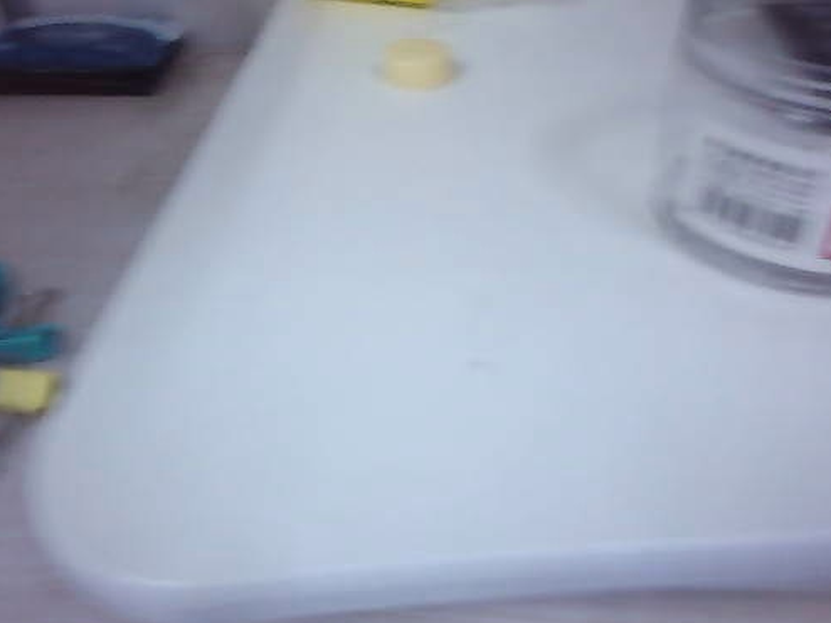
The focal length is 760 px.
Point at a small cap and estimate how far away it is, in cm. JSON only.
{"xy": [416, 63], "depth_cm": 36.0}
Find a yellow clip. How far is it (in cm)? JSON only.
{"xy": [22, 391], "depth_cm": 29.3}
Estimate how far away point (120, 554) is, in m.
0.18
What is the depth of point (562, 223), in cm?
27.1
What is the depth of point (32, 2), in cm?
56.1
